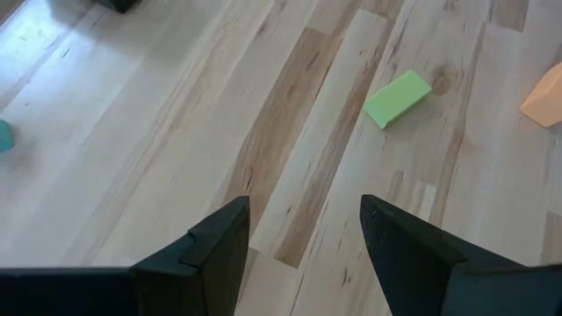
After a horizontal flip of this frame, like a selfie preview, where would the green block at (x=408, y=89) appear: left or right?
left
If paper is unrolled rightward across the image from beyond both, which of the orange block at (x=541, y=108) or the green block at (x=408, y=89) vanishes under it first?
the green block
